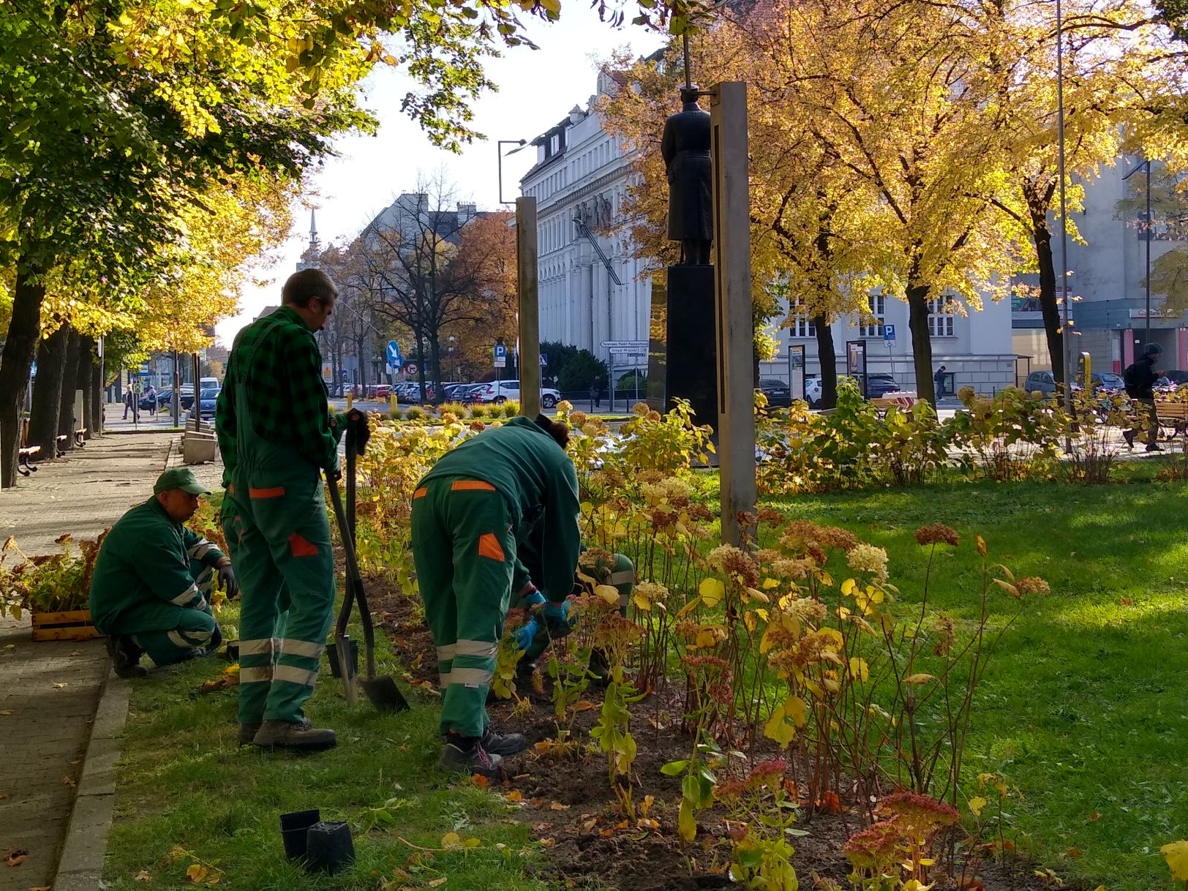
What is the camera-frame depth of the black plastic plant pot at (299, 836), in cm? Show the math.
Edges: (299, 811), (299, 858)
Real span across the line of sight ≈ 14.9 cm
Span in pixels = 858 - 811 = 47 px
Focal length ≈ 1440 px
Depth = focal length × real span / span in pixels = 1440 × 14.9 / 47 = 456.5 cm
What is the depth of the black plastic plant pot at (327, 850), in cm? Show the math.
Edges: (332, 820), (332, 874)
Real span across the line of sight ≈ 16.2 cm
Span in pixels = 874 - 820 = 54 px
Depth = focal length × real span / span in pixels = 1440 × 16.2 / 54 = 432.0 cm
